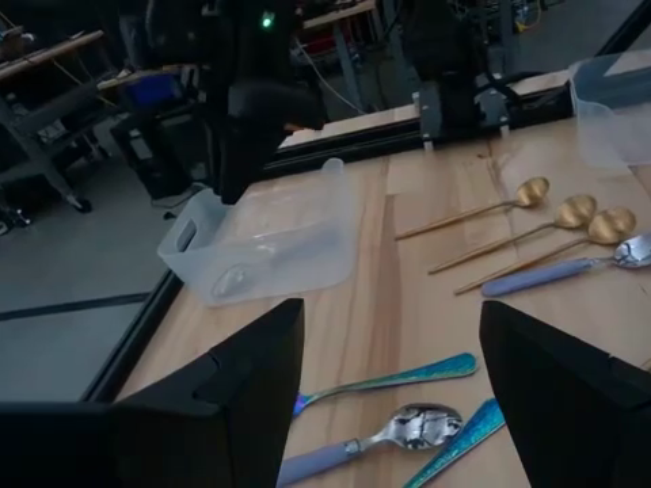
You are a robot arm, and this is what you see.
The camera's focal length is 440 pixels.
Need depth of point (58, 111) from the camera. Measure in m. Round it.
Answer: Point (58, 111) sits about 3.51 m away.
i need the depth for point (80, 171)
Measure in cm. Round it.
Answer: Close to 423 cm.
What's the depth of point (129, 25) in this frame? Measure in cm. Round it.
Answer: Estimated at 27 cm.
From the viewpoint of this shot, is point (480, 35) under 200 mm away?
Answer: No
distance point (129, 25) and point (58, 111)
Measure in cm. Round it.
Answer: 386 cm
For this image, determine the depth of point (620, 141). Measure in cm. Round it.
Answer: It's about 45 cm away.
